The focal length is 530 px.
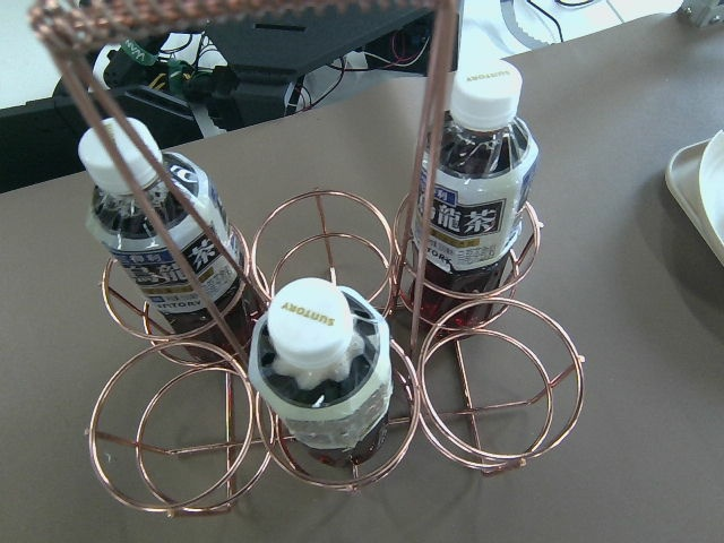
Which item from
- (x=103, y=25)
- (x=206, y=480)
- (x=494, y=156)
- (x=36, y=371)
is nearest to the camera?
(x=103, y=25)

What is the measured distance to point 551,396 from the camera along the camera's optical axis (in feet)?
1.158

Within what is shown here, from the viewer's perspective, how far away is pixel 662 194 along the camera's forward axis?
1.485ft

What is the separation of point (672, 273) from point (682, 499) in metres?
0.171

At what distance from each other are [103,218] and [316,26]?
0.349m

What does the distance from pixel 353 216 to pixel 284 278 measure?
8.1 cm

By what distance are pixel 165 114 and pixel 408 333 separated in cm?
30.1

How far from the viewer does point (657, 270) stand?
423 millimetres

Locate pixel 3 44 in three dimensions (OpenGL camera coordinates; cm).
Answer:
(-48.7, 31.3, -70.9)

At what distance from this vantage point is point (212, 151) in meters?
0.489

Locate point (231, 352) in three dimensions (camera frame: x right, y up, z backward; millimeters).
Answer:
(-94, -56, -376)

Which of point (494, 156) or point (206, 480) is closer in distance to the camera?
point (494, 156)

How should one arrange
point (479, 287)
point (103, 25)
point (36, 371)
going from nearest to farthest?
1. point (103, 25)
2. point (479, 287)
3. point (36, 371)

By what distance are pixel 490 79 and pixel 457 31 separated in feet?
1.188

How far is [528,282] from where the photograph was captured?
1.393 feet

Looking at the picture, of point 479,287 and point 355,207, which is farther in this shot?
point 355,207

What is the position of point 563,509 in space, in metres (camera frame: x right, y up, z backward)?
(0.136, -0.159, -0.355)

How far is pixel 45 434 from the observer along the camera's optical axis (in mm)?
389

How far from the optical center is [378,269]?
436 millimetres

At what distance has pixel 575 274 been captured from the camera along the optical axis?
1.396 feet

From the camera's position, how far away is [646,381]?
0.388m

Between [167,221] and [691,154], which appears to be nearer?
[167,221]

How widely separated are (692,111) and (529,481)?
1.226ft
